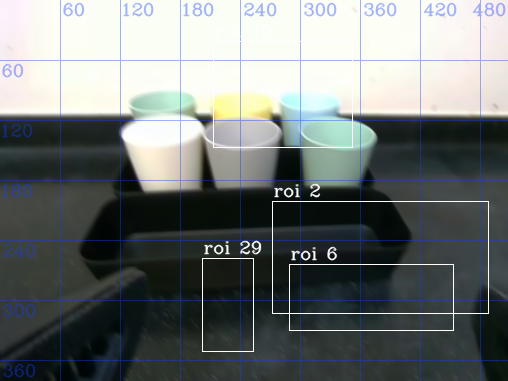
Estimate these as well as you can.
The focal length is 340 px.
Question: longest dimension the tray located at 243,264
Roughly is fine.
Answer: close to 26 centimeters

